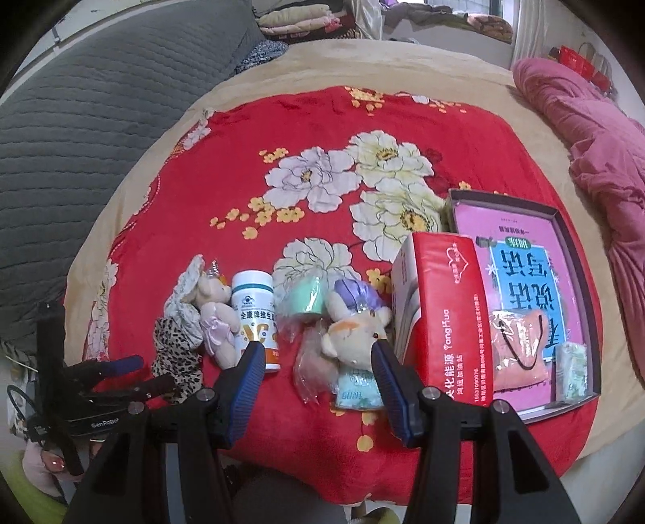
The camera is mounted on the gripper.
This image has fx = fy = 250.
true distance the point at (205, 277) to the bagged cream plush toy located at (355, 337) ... 15.8 centimetres.
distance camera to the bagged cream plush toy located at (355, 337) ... 19.7 centimetres.
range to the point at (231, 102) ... 60.1 centimetres.
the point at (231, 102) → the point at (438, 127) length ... 62.0 centimetres.
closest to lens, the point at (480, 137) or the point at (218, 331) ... The point at (218, 331).
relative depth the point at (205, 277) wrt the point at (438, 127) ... -17.0 centimetres.
